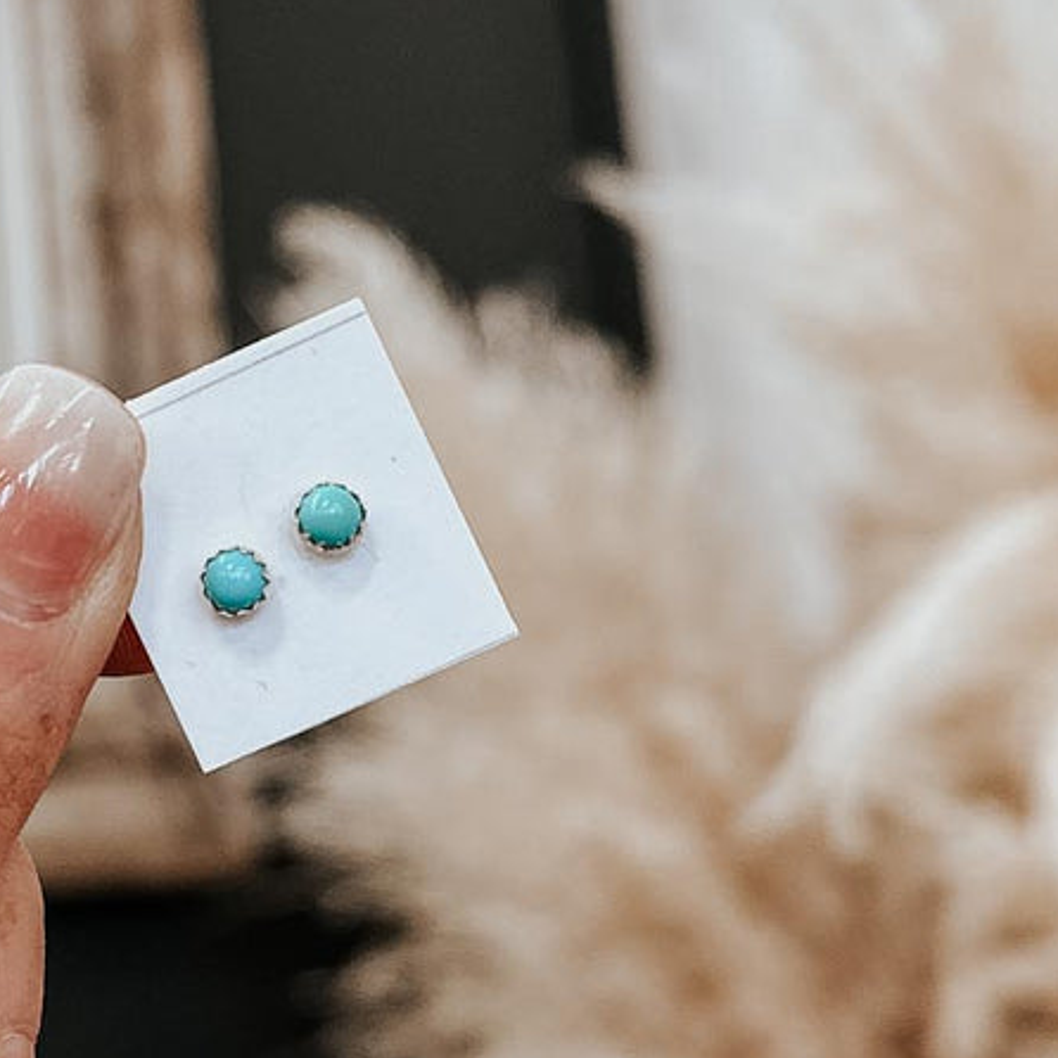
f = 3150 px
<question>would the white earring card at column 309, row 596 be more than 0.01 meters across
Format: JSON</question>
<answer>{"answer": true}</answer>
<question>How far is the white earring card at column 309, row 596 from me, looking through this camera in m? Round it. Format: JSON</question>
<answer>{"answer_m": 0.22}</answer>
